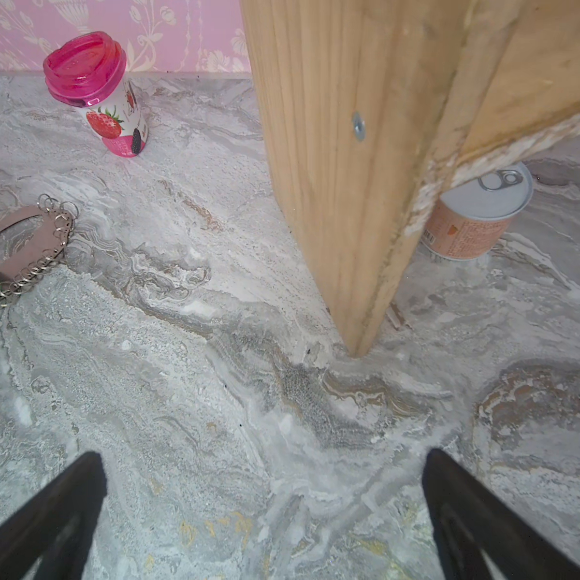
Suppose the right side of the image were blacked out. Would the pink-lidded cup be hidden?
No.
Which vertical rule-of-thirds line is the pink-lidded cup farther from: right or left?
Right.
